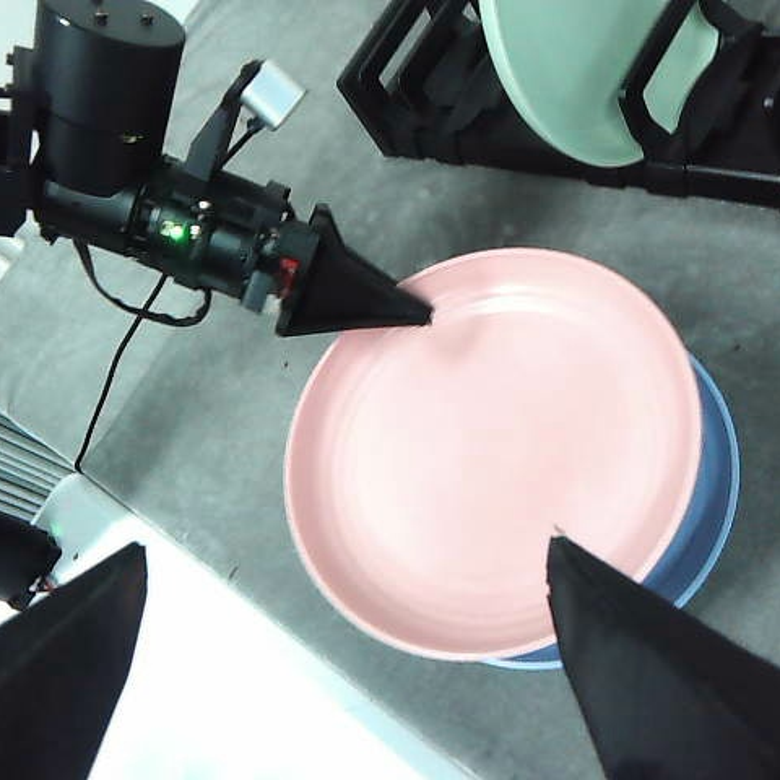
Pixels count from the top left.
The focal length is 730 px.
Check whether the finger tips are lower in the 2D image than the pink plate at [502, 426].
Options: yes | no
yes
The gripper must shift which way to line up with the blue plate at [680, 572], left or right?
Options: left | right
right
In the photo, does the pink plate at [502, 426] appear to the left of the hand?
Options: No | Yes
No
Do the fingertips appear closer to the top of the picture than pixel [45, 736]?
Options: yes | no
yes
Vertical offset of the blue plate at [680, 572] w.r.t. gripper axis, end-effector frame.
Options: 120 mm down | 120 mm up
120 mm down
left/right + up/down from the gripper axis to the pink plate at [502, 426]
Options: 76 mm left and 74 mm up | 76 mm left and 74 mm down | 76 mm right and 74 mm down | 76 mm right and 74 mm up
76 mm right and 74 mm down
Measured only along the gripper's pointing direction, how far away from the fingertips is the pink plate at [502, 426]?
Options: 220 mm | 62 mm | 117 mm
220 mm
